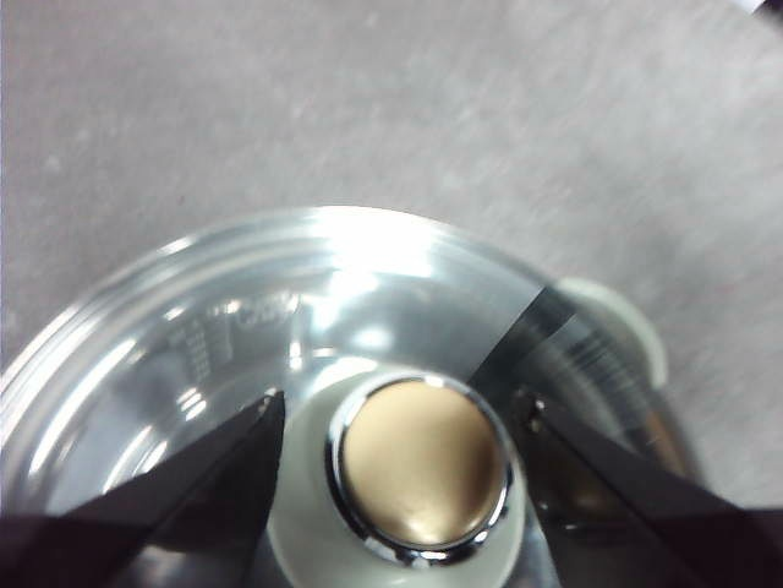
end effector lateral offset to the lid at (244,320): 6.3 centimetres to the left
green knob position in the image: (421,461)
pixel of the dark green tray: No dark green tray visible
